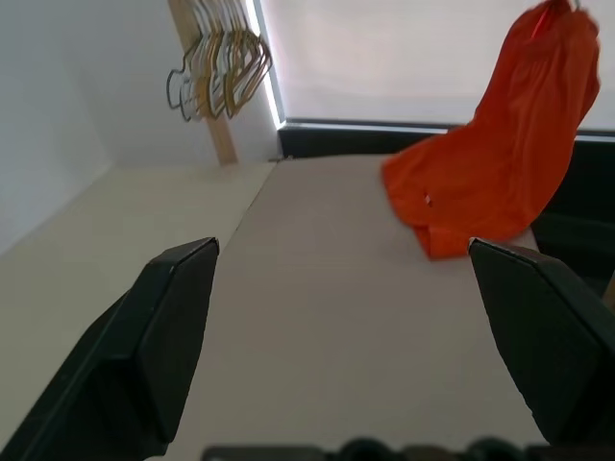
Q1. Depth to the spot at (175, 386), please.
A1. 2.9 inches

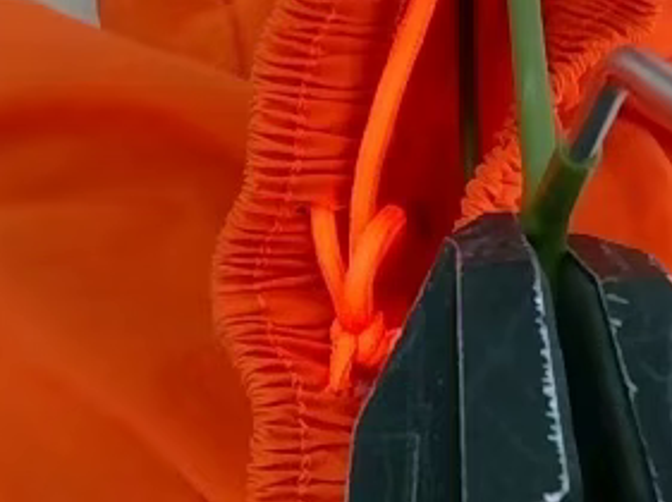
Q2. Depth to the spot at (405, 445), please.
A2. 2.5 inches

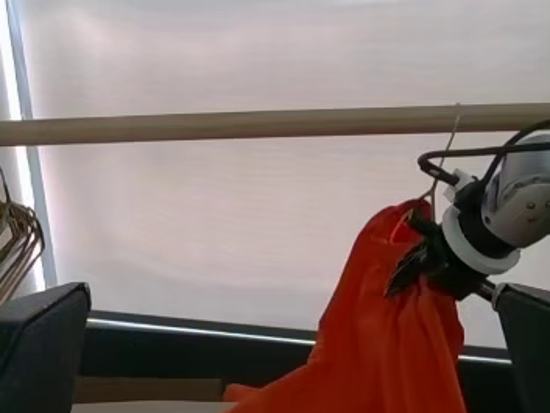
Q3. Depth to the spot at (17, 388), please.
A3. 2.7 inches

